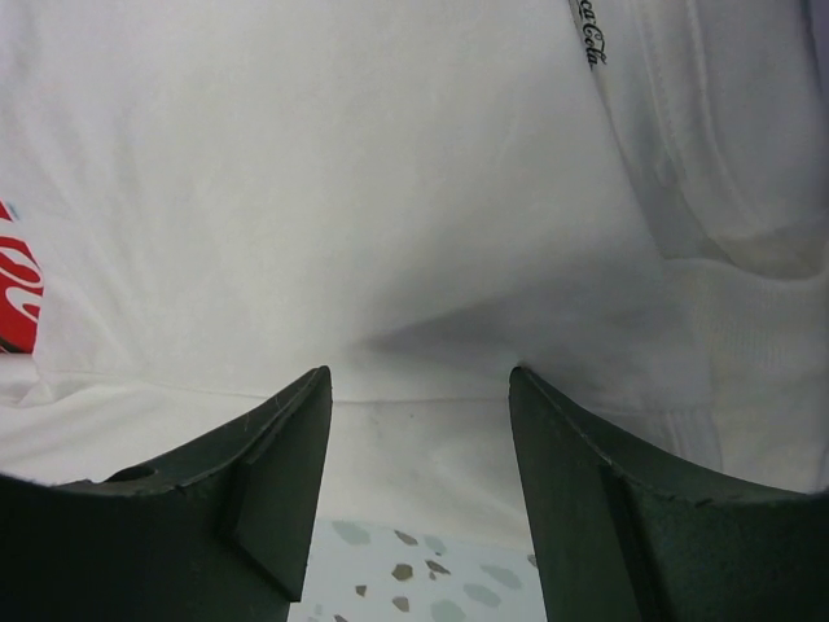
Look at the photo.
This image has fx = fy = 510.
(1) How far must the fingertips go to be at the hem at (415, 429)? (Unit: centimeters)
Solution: 3.7 centimeters
